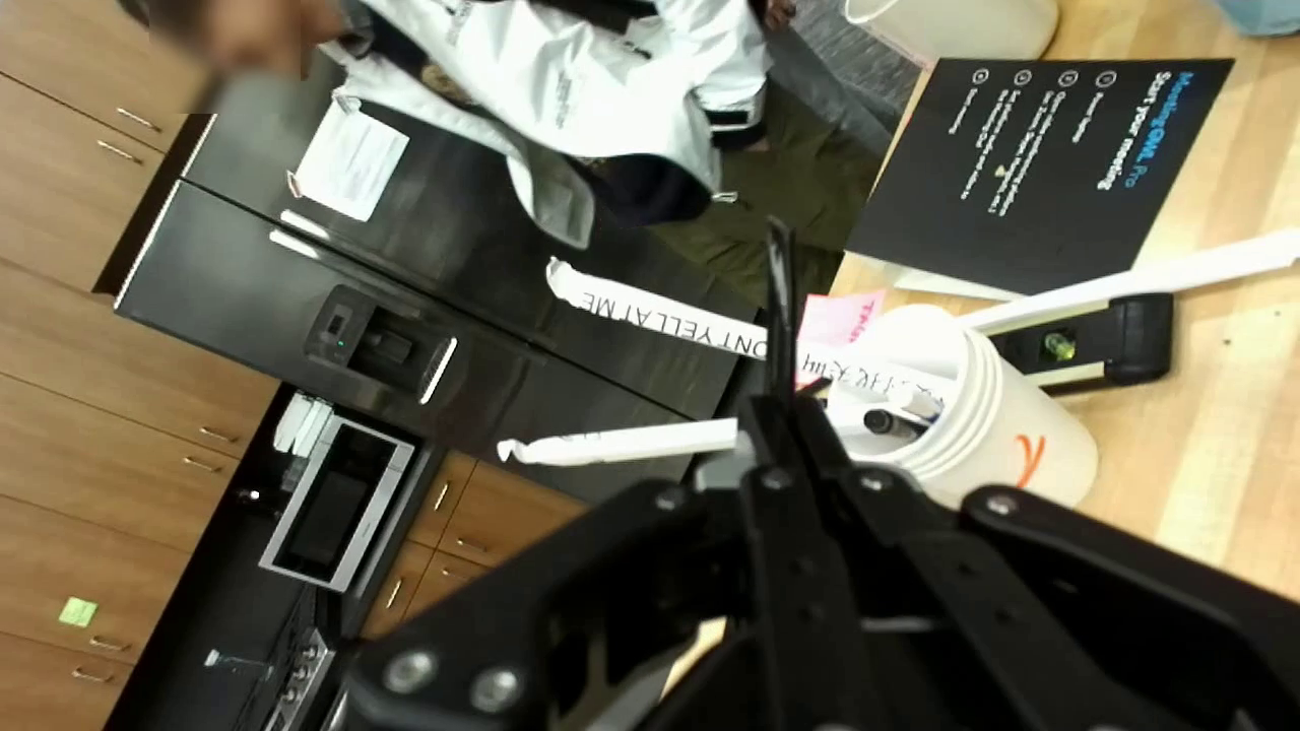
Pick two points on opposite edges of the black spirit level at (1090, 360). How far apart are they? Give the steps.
Real span ~ 4.1 cm
Edges: (1082, 315), (1096, 389)
Apparent span = sqrt((1096 - 1082)**2 + (389 - 315)**2) = 75 px
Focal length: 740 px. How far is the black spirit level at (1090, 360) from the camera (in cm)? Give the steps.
Distance from the camera = focal length * real span / apparent span = 740 * 4.1 / 75 = 40.5 cm
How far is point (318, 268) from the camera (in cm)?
212.0
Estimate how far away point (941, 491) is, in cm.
34.8
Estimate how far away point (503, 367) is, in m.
2.34
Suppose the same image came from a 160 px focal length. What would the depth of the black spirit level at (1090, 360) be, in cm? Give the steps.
Distance from the camera = focal length * real span / apparent span = 160 * 4.1 / 75 = 8.7 cm
